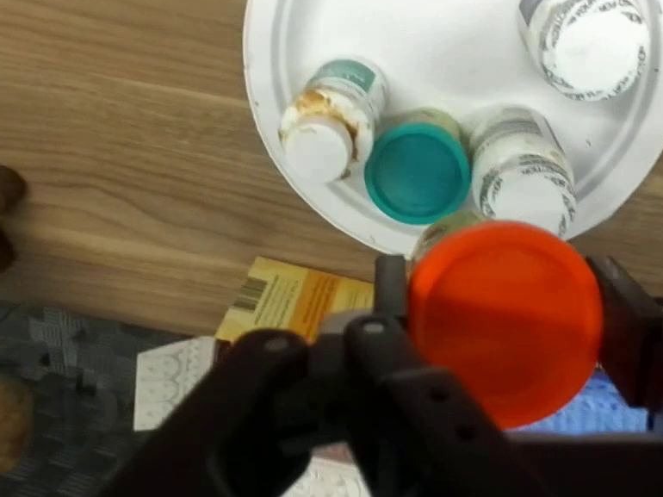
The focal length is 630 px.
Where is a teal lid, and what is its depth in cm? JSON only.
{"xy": [418, 167], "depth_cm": 30.6}
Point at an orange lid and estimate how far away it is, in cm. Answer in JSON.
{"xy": [506, 316], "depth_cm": 15.3}
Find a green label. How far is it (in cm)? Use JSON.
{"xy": [342, 68], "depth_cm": 30.5}
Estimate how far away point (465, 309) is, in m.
0.153
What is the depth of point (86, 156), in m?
0.379
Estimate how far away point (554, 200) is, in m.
0.268
